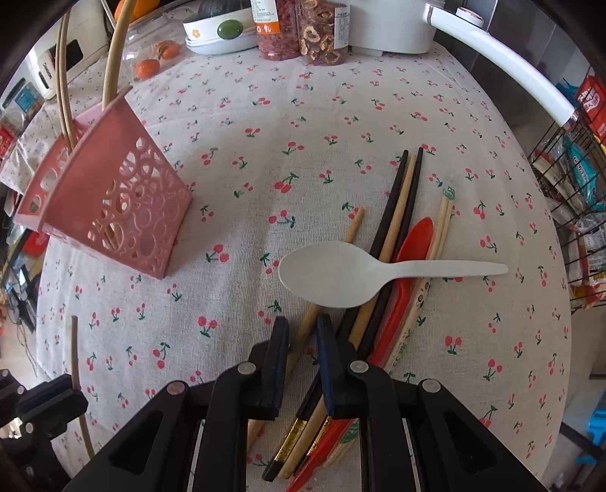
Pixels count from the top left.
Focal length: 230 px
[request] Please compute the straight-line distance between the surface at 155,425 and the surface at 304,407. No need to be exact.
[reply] 8 cm
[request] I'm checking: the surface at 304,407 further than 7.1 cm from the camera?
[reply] yes
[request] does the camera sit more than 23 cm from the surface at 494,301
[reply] no
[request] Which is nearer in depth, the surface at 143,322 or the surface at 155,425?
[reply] the surface at 155,425
